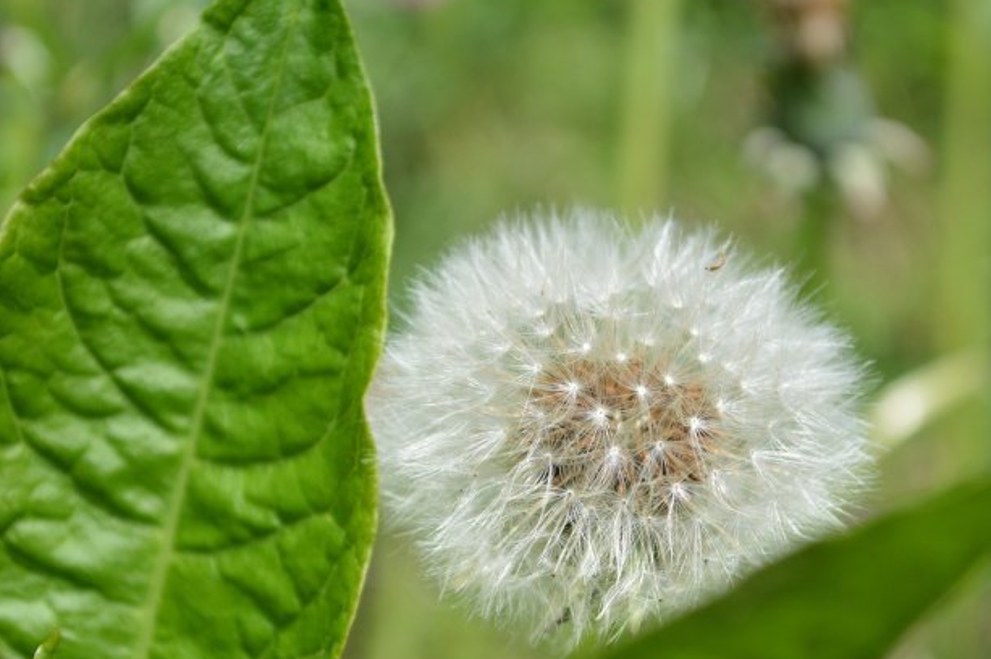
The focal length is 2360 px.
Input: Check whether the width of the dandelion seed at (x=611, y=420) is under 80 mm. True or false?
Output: true
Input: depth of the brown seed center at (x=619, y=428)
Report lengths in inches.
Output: around 8.3 in
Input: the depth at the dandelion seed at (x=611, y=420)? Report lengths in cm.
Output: around 21.2 cm
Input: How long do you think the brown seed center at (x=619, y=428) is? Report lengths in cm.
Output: around 1.7 cm
